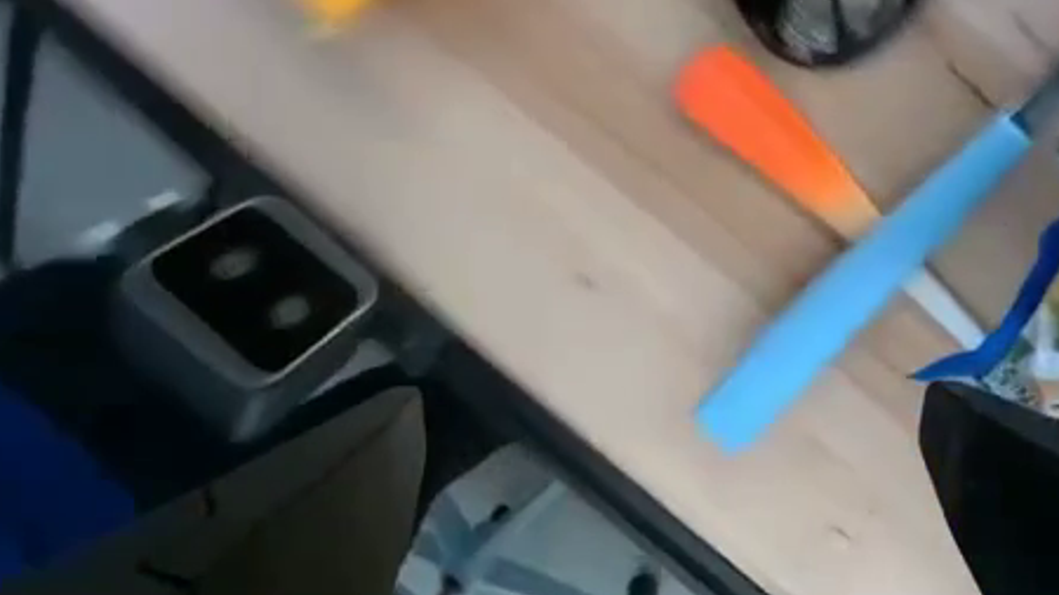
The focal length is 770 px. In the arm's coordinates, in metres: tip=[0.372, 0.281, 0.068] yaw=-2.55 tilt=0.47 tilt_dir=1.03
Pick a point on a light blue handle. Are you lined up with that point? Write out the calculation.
Light blue handle: pixel (803, 339)
Going straight down, the gripper lands at: (805, 227)
Offset right in the picture ≈ 0.005 m
Offset up in the picture ≈ -0.020 m
Picture right, in the arm's axes = (cos(yaw), sin(yaw)) = (cos(-2.55), sin(-2.55)) = (-0.830, -0.558)
Picture up, in the arm's axes = (-sin(yaw), cos(yaw)) = (0.558, -0.830)
Move = offset right · picture right + offset up · picture up = 0.005 · (-0.830, -0.558) + (-0.020) · (0.558, -0.830) = (-0.015, 0.014) m
New position = tip + move = (0.372, 0.281) + (-0.015, 0.014) = (0.357, 0.295) m
Length of the move = √((-0.015)² + 0.014²) = 0.021 m
Lined up (within 0.02 m)? 0.021 ≥ 0.02, so no
